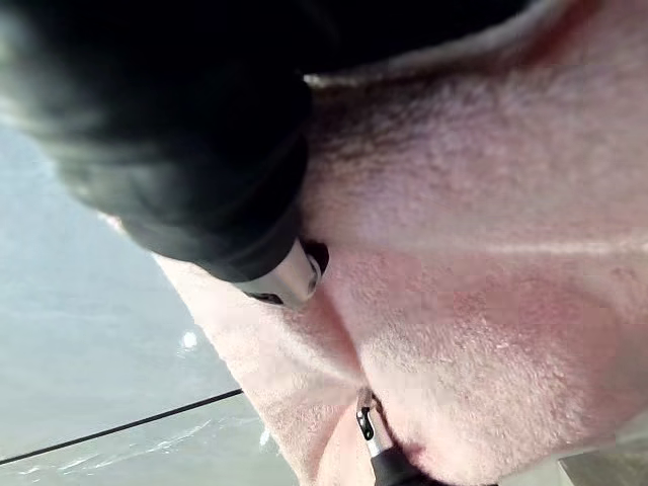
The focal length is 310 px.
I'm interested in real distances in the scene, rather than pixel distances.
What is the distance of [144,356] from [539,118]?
39.8 centimetres

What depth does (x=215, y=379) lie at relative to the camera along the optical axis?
0.353 meters

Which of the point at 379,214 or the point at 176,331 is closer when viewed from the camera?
the point at 379,214

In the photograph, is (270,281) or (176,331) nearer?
(270,281)

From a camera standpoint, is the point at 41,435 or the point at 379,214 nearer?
the point at 379,214

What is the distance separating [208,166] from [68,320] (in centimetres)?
37.9

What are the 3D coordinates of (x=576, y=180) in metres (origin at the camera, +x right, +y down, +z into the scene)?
(0.080, -0.023, 0.093)

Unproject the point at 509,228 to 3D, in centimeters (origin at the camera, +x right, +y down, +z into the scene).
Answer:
(6.7, -0.9, 10.5)

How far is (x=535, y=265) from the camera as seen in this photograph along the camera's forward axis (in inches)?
4.39

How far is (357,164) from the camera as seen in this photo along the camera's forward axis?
105 mm

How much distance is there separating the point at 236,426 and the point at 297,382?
27.6cm

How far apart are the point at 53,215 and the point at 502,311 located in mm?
378

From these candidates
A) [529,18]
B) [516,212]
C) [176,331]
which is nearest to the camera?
[529,18]

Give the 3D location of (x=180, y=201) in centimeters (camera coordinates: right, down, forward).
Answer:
(-3.0, -1.2, 6.7)

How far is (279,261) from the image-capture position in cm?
9.4

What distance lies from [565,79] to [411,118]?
0.041 metres

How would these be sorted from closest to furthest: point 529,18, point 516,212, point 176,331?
point 529,18 → point 516,212 → point 176,331

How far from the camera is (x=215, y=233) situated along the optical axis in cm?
7.7

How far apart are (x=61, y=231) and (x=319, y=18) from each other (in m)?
0.343

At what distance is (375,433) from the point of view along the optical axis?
0.464ft

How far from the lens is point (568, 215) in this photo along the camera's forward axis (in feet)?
0.328

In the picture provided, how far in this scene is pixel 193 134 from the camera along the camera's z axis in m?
0.059

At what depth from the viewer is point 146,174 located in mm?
62
